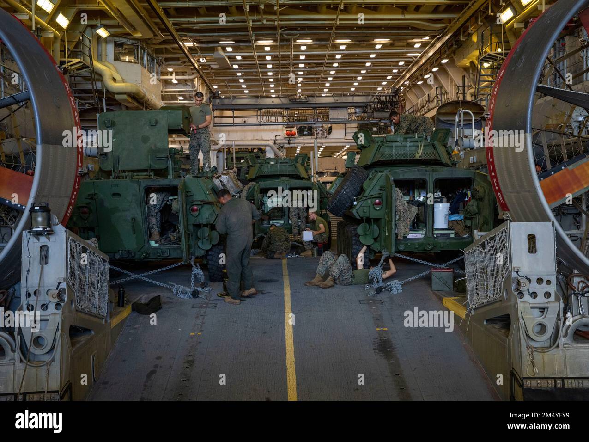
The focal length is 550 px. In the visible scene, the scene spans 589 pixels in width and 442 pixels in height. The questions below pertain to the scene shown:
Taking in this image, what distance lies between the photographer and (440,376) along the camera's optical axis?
509 centimetres

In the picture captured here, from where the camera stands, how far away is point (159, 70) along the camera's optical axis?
19.9 m

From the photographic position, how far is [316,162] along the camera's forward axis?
14.3 metres

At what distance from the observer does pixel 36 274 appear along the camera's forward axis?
4.43 metres

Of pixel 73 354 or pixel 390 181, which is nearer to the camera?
pixel 73 354

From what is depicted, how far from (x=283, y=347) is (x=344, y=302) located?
1.54 meters

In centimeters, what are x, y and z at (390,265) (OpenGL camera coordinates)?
(150, -70, -858)

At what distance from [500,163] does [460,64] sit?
45.3ft

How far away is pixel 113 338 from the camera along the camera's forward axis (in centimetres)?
582

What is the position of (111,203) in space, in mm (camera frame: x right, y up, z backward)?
(-2718, 257, -8083)

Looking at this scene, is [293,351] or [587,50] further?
[587,50]

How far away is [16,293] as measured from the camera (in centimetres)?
556

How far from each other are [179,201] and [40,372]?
4.03 meters

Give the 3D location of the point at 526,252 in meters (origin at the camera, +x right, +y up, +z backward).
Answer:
(1.92, -0.26, -4.54)

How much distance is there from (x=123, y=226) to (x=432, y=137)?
528 cm

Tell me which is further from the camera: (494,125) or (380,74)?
(380,74)

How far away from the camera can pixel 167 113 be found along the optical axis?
9047 millimetres

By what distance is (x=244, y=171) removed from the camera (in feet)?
56.6

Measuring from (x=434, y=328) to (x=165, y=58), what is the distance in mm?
17331

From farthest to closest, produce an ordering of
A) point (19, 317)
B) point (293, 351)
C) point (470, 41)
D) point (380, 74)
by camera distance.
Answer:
point (380, 74), point (470, 41), point (293, 351), point (19, 317)

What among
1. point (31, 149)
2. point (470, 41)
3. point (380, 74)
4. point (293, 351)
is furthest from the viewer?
point (380, 74)

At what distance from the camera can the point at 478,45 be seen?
52.5 ft
